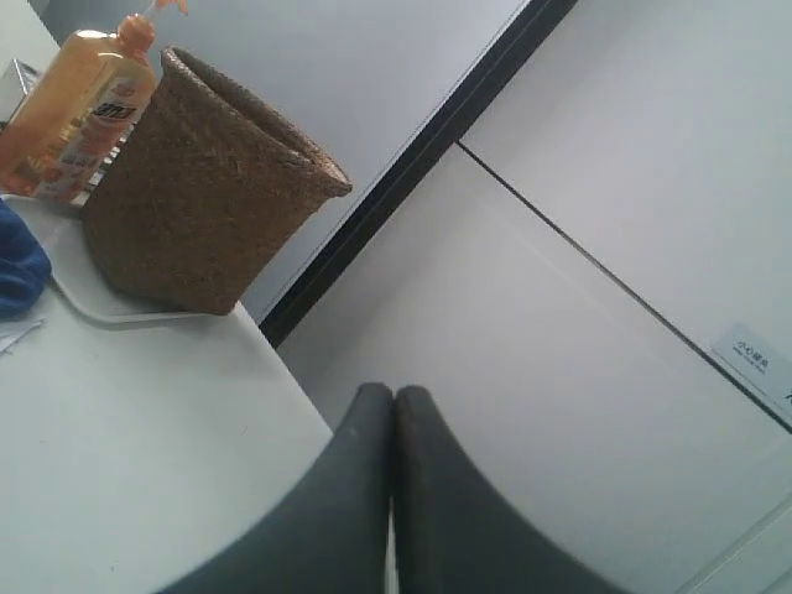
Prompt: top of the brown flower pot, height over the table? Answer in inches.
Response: 9.8

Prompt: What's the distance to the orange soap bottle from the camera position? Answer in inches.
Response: 27.2

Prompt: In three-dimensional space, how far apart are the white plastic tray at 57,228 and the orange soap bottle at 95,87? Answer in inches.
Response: 6.6

